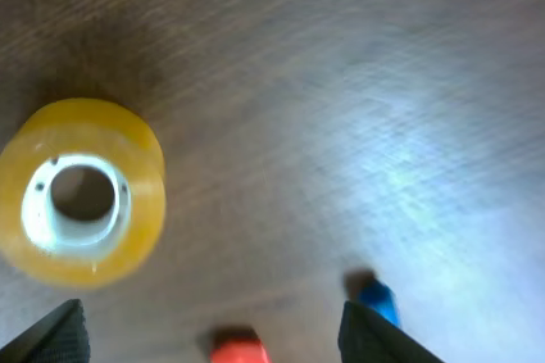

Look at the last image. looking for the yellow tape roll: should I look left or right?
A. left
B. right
A.
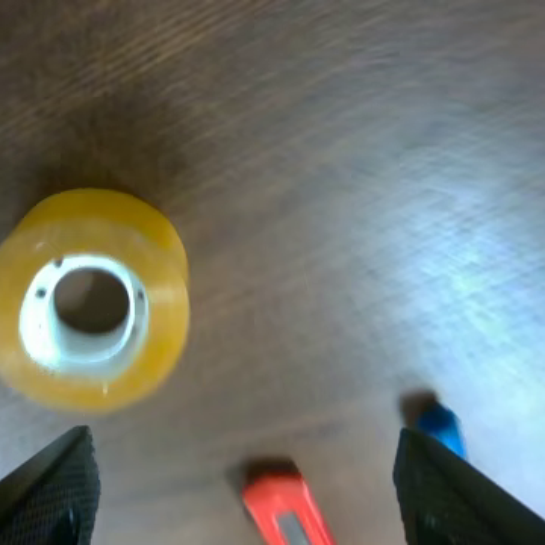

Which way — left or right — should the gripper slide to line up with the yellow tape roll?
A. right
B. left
B.
